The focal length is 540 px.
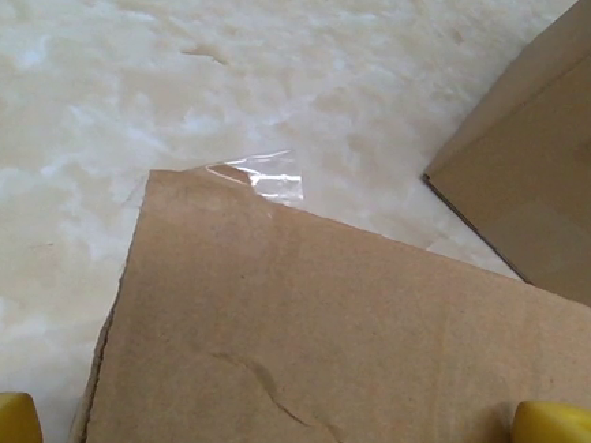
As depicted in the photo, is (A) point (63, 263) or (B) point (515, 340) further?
(A) point (63, 263)

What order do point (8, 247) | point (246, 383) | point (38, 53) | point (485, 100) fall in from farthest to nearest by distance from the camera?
point (485, 100), point (38, 53), point (8, 247), point (246, 383)

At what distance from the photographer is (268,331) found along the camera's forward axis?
0.093m

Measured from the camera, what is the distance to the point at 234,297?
0.308 feet

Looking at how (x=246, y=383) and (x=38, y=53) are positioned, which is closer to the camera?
(x=246, y=383)

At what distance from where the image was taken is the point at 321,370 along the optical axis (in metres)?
0.092

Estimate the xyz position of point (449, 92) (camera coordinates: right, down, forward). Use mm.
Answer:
(105, -88, 372)

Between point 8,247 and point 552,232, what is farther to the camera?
point 552,232

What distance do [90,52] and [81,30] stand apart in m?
0.014

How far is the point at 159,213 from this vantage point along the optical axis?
95mm

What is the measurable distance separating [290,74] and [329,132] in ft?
0.140

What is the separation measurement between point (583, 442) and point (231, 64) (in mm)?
265

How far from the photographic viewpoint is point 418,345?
99 mm

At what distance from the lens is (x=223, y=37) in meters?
0.306

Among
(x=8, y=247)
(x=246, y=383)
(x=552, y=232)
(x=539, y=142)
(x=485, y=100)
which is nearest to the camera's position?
(x=246, y=383)

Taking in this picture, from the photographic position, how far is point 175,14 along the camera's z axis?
0.299 meters

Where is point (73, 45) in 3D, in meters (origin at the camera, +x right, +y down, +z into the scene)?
(-0.111, -0.088, 0.262)

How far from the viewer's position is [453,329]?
0.337ft

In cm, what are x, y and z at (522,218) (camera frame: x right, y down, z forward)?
(13.3, -0.2, 32.2)

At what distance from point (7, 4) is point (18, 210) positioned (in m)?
0.113

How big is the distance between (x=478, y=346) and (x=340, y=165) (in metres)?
0.206

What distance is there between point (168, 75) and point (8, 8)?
0.270 feet

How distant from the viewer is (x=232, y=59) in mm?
302
